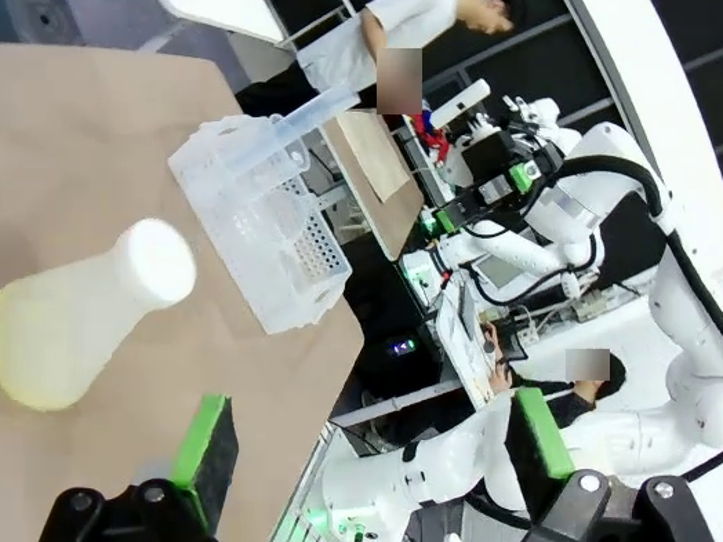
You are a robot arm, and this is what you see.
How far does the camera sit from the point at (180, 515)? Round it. 10 cm
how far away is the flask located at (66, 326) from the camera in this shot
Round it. 28 cm
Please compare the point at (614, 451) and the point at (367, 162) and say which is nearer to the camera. The point at (614, 451)
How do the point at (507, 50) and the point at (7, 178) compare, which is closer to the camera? The point at (7, 178)
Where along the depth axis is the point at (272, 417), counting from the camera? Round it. 58 cm
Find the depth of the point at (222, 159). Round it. 59 cm
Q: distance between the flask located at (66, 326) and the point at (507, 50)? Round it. 474 cm
